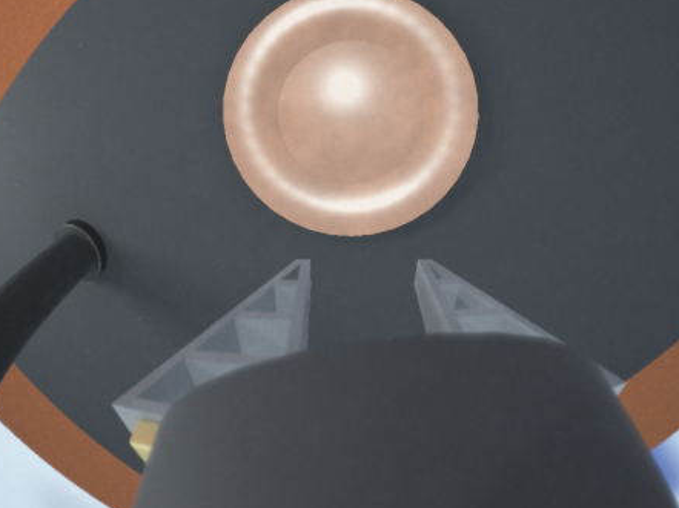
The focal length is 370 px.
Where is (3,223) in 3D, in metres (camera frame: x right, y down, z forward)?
(-0.553, -0.029, 0.422)

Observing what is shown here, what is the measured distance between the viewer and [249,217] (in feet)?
1.355

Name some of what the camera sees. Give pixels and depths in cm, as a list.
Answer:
- plate (351, 111): 35.3 cm

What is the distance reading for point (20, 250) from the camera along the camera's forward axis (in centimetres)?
44.4

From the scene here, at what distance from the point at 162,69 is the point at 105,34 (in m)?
0.095

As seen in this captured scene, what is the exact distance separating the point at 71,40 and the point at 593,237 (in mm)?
736

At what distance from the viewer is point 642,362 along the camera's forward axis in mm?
568

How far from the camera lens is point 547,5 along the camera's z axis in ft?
0.953

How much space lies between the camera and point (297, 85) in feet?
1.115

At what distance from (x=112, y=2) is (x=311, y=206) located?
341 millimetres

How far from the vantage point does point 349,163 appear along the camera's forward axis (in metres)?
0.379

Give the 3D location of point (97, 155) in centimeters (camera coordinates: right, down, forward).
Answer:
(-30.4, -11.3, 37.6)

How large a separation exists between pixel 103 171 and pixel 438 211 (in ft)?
1.363

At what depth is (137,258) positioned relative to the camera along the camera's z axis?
1.451ft

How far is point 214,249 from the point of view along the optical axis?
433 mm
